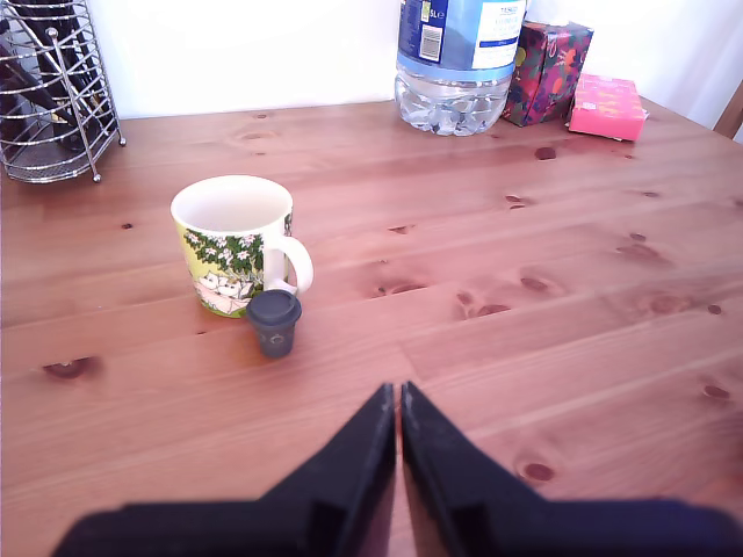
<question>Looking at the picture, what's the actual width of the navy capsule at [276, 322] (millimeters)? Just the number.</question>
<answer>29</answer>
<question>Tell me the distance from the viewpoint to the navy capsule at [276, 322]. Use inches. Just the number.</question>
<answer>12.2</answer>
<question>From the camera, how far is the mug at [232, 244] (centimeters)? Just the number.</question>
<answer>31.7</answer>
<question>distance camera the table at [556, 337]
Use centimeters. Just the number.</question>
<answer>37.6</answer>
